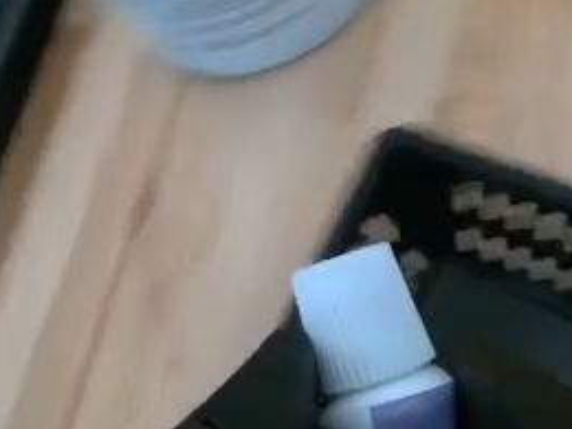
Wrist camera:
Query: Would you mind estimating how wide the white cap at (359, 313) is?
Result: about 0.6 in
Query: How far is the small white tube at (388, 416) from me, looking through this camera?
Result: about 3.5 in
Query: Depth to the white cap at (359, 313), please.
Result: about 3.8 in
